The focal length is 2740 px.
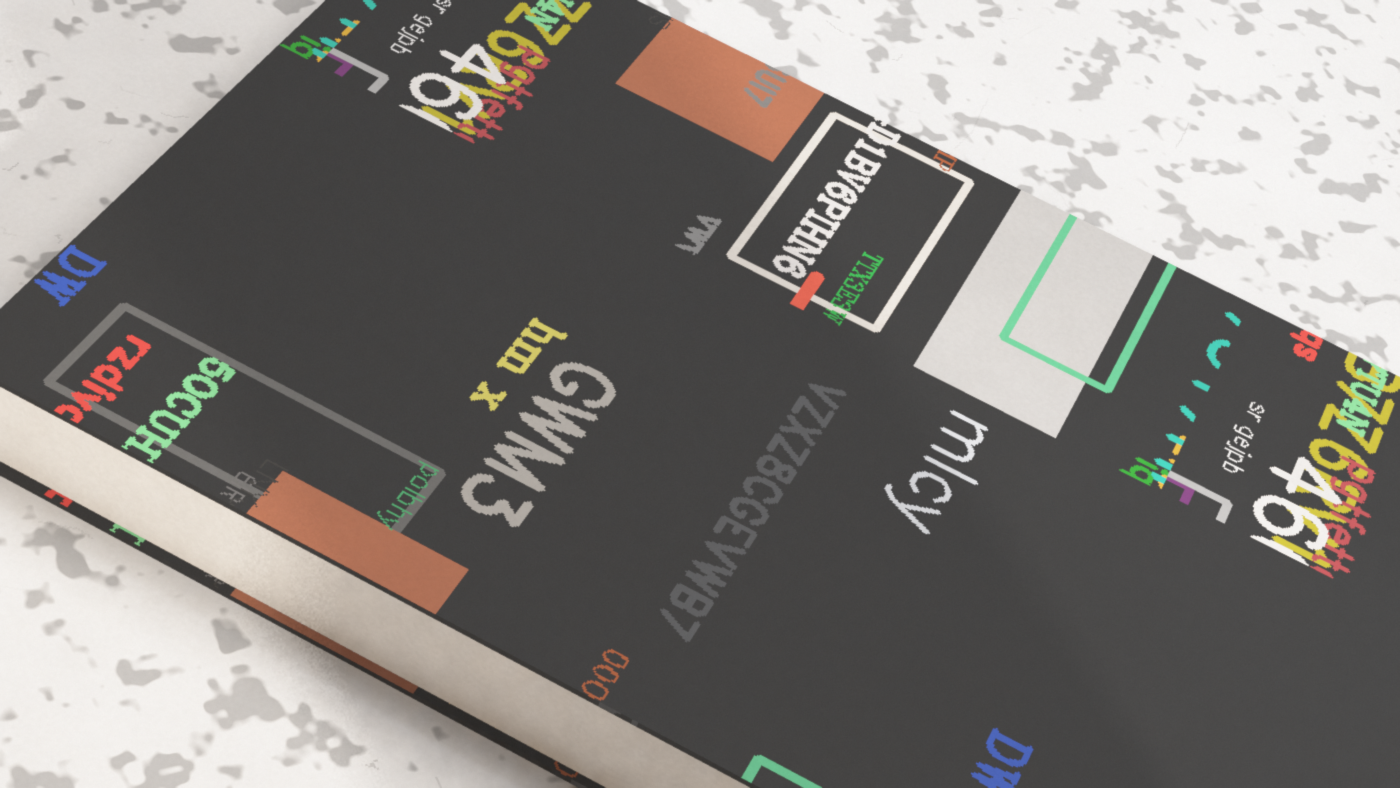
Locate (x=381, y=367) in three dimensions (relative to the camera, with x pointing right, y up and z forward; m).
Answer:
(-0.045, 0.004, 0.386)

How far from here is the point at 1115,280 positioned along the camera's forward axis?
0.439 meters

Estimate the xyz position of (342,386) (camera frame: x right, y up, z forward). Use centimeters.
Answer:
(-5.0, 0.1, 38.2)

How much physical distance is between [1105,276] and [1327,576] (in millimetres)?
64

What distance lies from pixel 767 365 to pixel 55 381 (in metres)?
0.104

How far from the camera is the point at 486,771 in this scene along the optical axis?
365 mm

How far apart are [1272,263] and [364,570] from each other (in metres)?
0.195

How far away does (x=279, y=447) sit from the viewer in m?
0.371

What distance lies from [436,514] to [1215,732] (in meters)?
0.111

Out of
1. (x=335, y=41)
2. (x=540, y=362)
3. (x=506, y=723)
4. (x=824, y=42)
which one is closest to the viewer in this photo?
(x=506, y=723)

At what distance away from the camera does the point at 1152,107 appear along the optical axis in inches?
19.91

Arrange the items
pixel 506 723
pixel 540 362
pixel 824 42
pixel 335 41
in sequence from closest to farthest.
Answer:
pixel 506 723
pixel 540 362
pixel 335 41
pixel 824 42

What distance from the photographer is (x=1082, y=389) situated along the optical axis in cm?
41.9

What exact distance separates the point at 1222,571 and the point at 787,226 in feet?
0.284

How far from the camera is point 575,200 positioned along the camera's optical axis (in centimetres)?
42.0

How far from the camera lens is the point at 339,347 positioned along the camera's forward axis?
0.387 metres

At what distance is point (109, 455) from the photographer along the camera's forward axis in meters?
0.369

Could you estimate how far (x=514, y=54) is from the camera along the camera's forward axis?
441mm

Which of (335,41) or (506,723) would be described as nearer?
(506,723)

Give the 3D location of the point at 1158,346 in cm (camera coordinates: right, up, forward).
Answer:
(7.2, 0.7, 43.1)

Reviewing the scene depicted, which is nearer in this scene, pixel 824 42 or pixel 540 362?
pixel 540 362

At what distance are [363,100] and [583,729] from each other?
0.379 ft

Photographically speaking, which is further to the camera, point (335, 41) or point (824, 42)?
point (824, 42)
